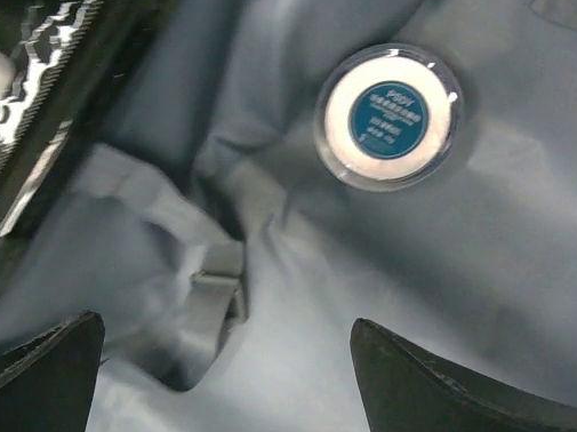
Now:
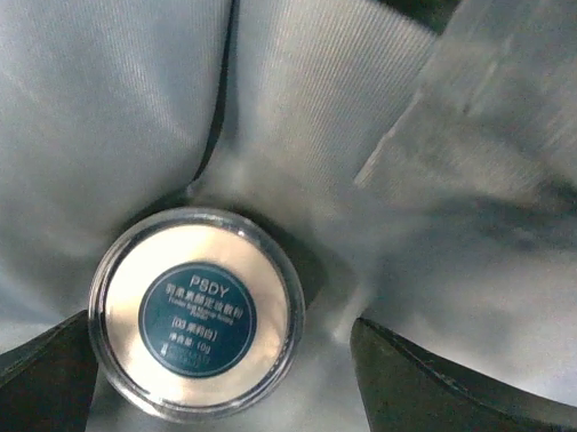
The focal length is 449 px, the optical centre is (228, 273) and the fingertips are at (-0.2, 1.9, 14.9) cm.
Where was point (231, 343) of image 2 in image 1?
[408, 139]
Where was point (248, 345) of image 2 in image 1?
[419, 141]
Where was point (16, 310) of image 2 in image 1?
[263, 105]
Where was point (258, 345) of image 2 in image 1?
[425, 143]
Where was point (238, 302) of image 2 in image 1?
[418, 111]
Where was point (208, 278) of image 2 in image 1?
[401, 92]
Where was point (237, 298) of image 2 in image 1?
[417, 108]
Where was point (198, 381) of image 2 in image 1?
[380, 161]
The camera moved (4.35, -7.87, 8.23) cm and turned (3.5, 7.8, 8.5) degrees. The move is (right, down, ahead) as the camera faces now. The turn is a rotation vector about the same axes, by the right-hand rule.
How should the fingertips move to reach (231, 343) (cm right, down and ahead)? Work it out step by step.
Match in image 1: (408, 139)
Lens distortion: small
With the camera's turn undone = (408, 139) rotated by (-3.5, -7.8, -8.5) degrees = (320, 154)
Disparity in y = 154 − 343 = -189 px
Pixels from centre = 154 − 273 = -119 px
Depth = (focal length × move down − pixels from centre × move ahead) ÷ disparity = (449 × (-7.87) − (-119) × 8.23) ÷ (-189) = (-3533.63 − (-979.37)) ÷ (-189) = -2554.26 ÷ (-189) = 13.5 cm
Right of the camera = (x − centre x) × depth ÷ focal length = (231 − 228) × 13.5 ÷ 449 = 0.1 cm
Down from the camera = (y − centre y) × depth ÷ focal length = (343 − 273) × 13.5 ÷ 449 = 2.1 cm
Offset = (right, down, depth) − fingertips = (0.1, 2.1, 13.5) − (-0.2, 1.9, 14.9) = (0.3, 0.2, -1.4) cm
Between the fingers? yes
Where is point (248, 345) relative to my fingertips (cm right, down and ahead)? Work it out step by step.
Match in image 1: (419, 141)
Lens distortion: small
With the camera's turn undone = (419, 141) rotated by (-3.5, -7.8, -8.5) degrees = (330, 155)
Disparity in y = 155 − 345 = -190 px
Pixels from centre = 155 − 273 = -118 px
Depth = (focal length × move down − pixels from centre × move ahead) ÷ disparity = (449 × (-7.87) − (-118) × 8.23) ÷ (-190) = (-3533.63 − (-971.14)) ÷ (-190) = -2562.49 ÷ (-190) = 13.5 cm
Right of the camera = (x − centre x) × depth ÷ focal length = (248 − 228) × 13.5 ÷ 449 = 0.6 cm
Down from the camera = (y − centre y) × depth ÷ focal length = (345 − 273) × 13.5 ÷ 449 = 2.2 cm
Offset = (right, down, depth) − fingertips = (0.6, 2.2, 13.5) − (-0.2, 1.9, 14.9) = (0.8, 0.3, -1.4) cm
Between the fingers? yes
